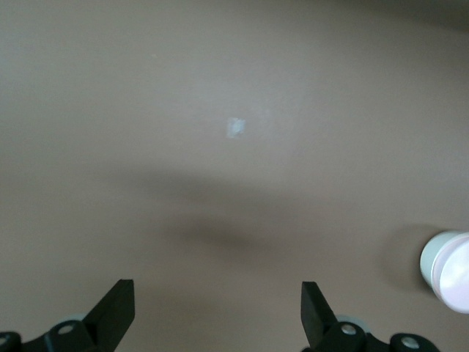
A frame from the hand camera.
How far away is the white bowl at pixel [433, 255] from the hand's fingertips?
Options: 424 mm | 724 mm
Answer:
424 mm
